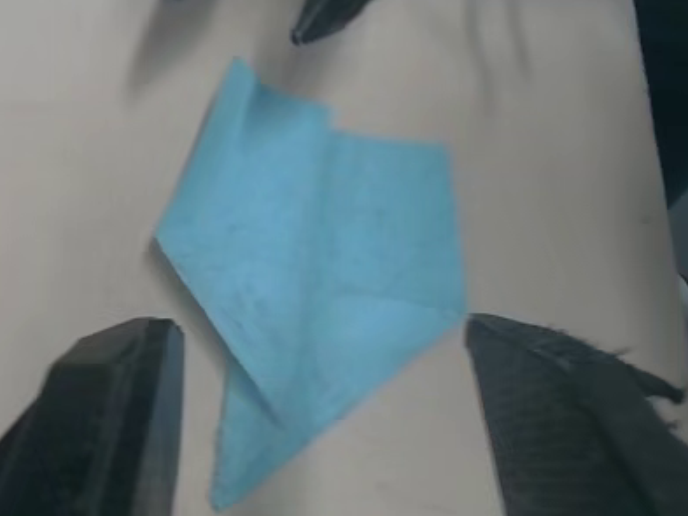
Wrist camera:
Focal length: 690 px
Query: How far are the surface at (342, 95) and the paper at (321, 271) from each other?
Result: 92 mm
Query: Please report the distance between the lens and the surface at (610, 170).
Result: 287 mm
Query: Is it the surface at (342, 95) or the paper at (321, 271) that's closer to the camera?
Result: the paper at (321, 271)
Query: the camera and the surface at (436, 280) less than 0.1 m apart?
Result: nope
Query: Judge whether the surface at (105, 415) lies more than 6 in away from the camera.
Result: nope
